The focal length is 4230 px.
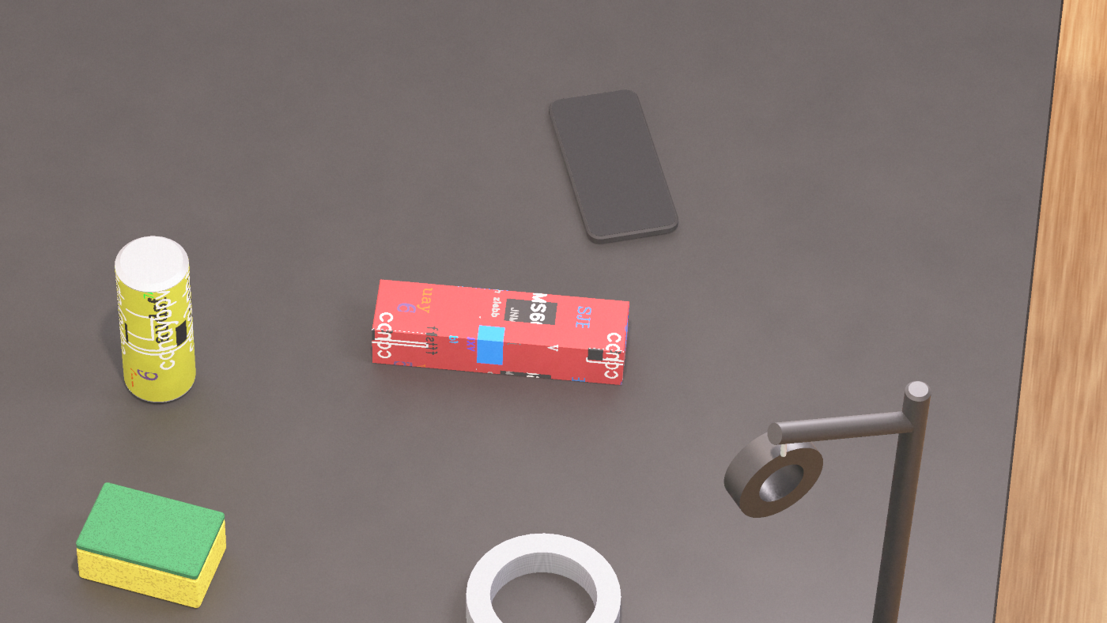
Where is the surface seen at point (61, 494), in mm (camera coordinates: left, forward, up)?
(357, 3067, -133)

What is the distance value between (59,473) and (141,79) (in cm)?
39.7

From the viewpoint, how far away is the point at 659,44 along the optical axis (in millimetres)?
3373

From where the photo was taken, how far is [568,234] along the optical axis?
324.1cm

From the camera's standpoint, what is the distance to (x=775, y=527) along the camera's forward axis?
120.62 inches

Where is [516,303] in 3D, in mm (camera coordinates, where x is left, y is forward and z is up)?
(27, 3143, 6)

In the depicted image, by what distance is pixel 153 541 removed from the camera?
9.812ft

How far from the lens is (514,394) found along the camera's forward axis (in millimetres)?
3138

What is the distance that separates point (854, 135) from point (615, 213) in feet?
0.69

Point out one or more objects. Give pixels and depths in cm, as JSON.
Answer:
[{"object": "sponge", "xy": [151, 545], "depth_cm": 298.9}, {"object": "can", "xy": [156, 319], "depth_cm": 304.6}]

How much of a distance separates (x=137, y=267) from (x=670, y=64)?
0.54 meters

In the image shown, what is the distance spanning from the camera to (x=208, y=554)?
2990 mm

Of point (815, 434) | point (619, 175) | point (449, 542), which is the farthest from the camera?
point (619, 175)

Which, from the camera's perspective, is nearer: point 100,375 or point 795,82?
point 100,375

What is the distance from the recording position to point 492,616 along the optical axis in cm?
297.7

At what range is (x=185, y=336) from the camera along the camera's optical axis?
308.0 cm

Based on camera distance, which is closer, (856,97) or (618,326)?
(618,326)

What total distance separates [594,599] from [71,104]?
0.63 m
